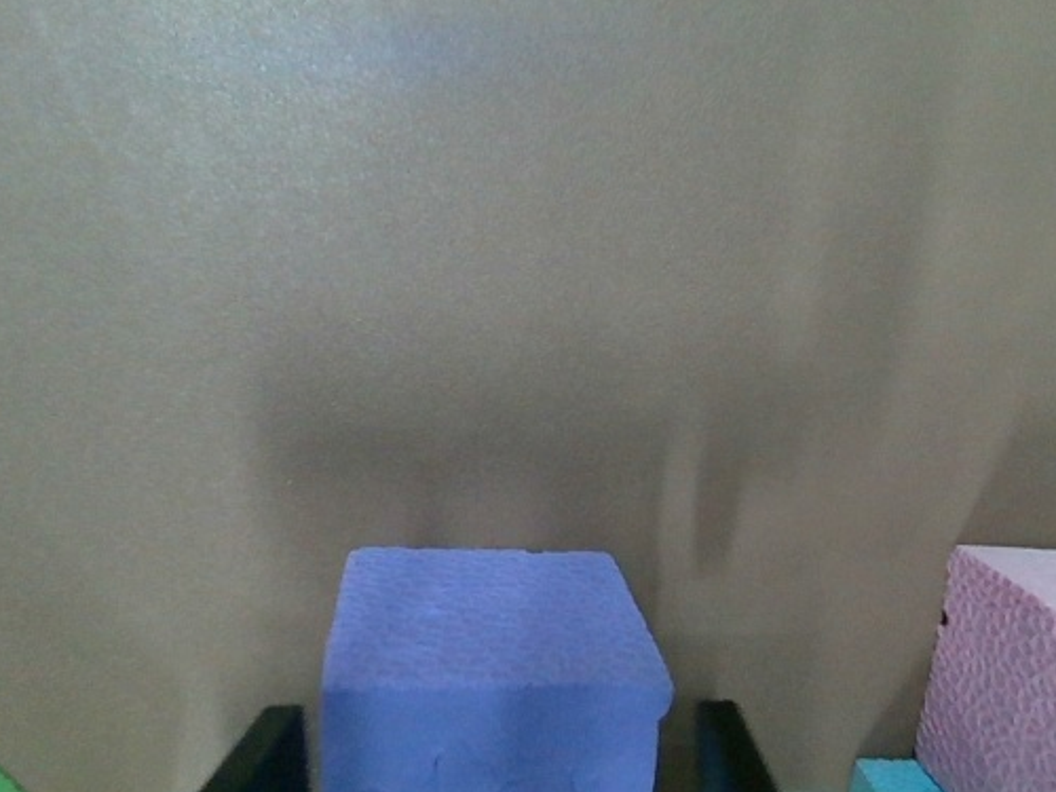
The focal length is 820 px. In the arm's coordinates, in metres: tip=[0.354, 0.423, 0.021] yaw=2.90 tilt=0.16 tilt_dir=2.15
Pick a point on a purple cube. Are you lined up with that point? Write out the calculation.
Purple cube: pixel (491, 731)
Going straight down, the gripper lands at: (501, 727)
Gap right in the image ≈ -0.003 m
Gap up in the image ≈ 0.021 m
Image right, in the arm's axes = (cos(yaw), sin(yaw)) = (cos(2.90), sin(2.90)) = (-0.971, 0.239)
Image up, in the arm's axes = (-sin(yaw), cos(yaw)) = (-0.239, -0.971)
Move = gap right × image right + gap up × image up = -0.003 × (-0.971, 0.239) + 0.021 × (-0.239, -0.971) = (-0.002, -0.021) m
Goal = tip + move = (0.354, 0.423) + (-0.002, -0.021) = (0.352, 0.402) m
Distance to move = √((-0.002)² + (-0.021)²) = 0.021 m
Lined up (within 0.02 m)? 0.021 ≥ 0.02, so no
